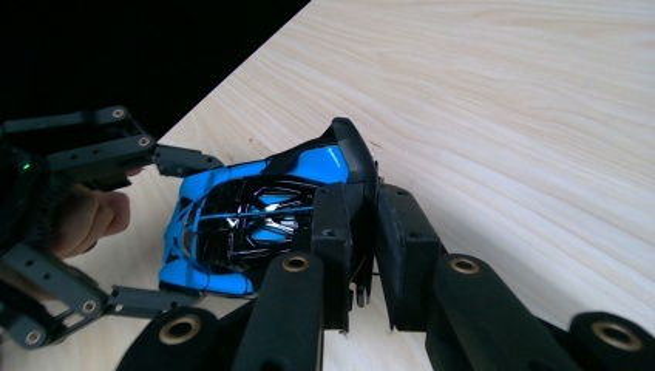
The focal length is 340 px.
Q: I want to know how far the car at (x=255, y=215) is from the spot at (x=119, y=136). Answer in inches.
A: 4.5
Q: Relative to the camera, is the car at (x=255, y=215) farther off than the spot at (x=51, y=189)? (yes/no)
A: no
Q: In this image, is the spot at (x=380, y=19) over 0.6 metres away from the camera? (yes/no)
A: no
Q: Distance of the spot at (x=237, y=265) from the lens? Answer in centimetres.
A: 13.6
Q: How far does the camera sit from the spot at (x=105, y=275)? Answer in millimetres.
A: 288
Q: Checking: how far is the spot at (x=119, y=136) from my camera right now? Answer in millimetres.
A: 190
